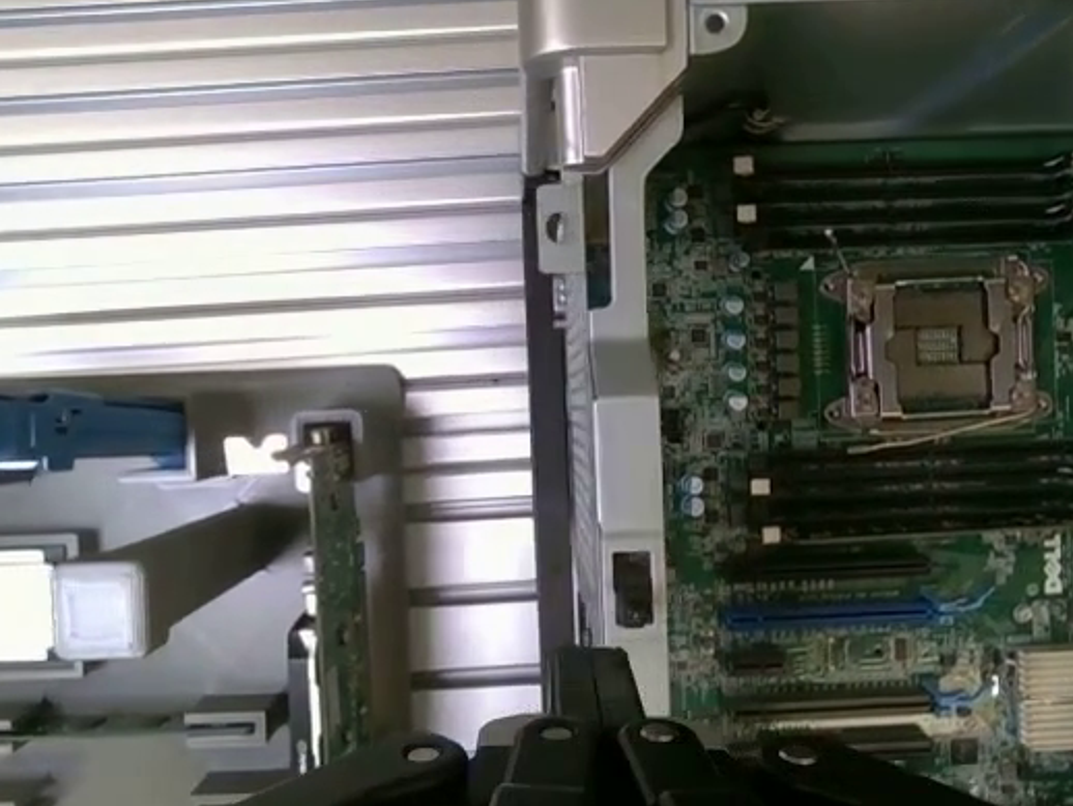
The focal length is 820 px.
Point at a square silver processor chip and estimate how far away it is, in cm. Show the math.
Pixel: (941, 355)
Edge pixels: (847, 347), (1032, 341)
Span in pixels = √((1032 - 847)² + (347 - 341)²) = 185 px
Physical span ≈ 8.1 cm
Distance = focal length × physical span / span in pixels = 820 × 8.1 / 185 = 35.9 cm
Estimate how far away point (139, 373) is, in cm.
37.7
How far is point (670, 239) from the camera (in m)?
0.36
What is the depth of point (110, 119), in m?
0.38
